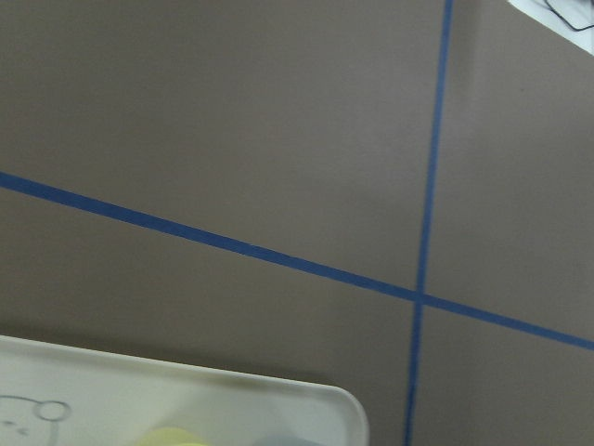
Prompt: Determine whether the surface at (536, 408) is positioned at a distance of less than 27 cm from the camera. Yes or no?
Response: no

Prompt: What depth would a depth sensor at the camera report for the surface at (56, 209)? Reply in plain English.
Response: The surface at (56, 209) sits about 30.0 cm away.

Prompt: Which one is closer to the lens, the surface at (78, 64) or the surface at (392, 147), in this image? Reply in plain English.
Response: The surface at (78, 64) is in front.

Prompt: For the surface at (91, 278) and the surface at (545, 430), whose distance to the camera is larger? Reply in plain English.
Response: The more distant is the surface at (545, 430).

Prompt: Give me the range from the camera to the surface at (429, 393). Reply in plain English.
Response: It's 38.8 cm away.

